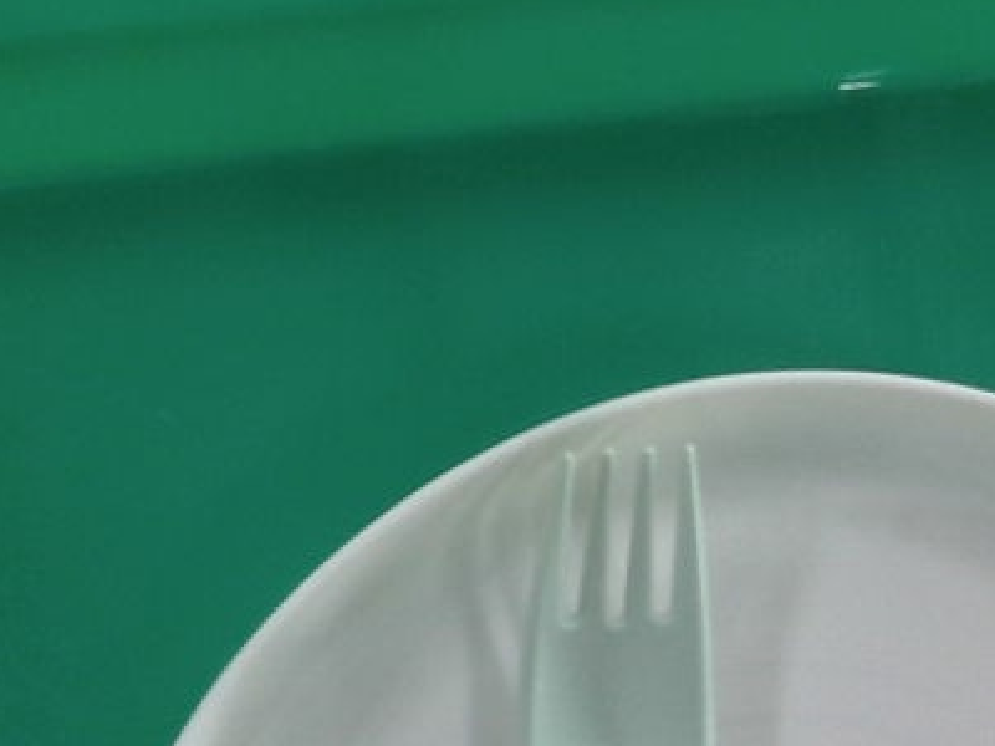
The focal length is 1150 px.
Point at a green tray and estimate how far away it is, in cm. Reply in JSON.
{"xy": [170, 234], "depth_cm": 16.6}
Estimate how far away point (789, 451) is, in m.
0.156
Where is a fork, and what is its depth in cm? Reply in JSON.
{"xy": [623, 687], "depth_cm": 15.5}
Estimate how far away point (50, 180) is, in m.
0.164
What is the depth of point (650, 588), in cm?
15.6
